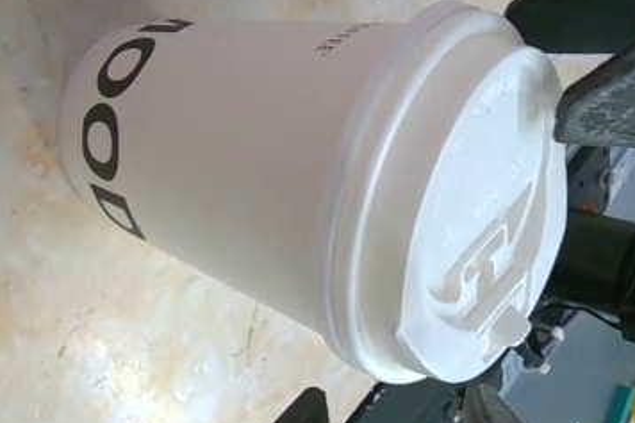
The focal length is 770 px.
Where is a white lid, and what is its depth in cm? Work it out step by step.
Pixel: (448, 254)
Opposite edges: (415, 378), (497, 16)
Span in pixels = √((497 - 415)² + (378 - 16)²) = 371 px
Real span ≈ 7.9 cm
Distance = focal length · real span / span in pixels = 770 · 7.9 / 371 = 16.4 cm
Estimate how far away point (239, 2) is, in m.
0.254
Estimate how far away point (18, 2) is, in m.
0.194
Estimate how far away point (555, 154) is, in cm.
19.0
